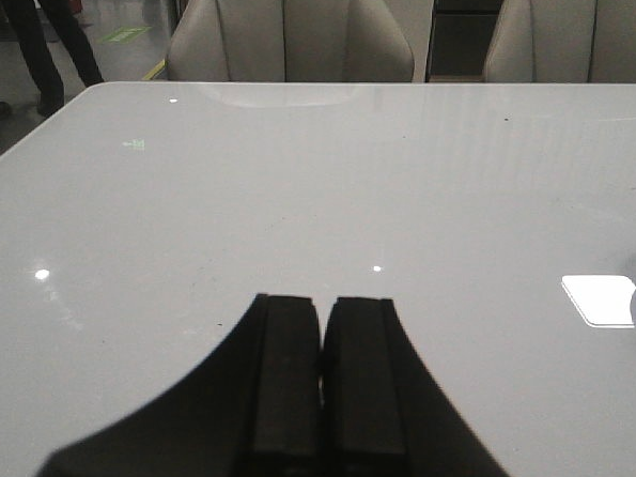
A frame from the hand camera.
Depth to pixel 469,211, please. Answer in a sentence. Pixel 469,211 sits 49.8 cm from the camera.
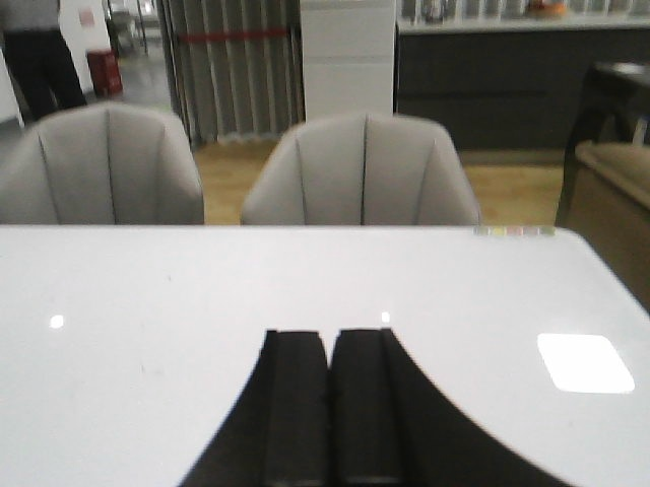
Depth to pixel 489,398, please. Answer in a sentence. Pixel 489,398 sits 54.3 cm from the camera.
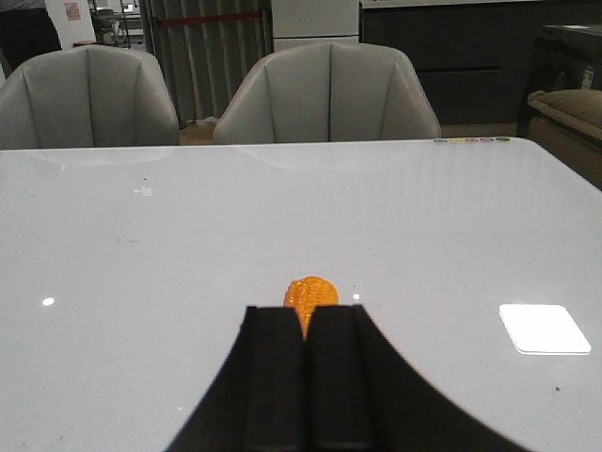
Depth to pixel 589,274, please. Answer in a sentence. Pixel 589,274 sits 45.7 cm from the camera.
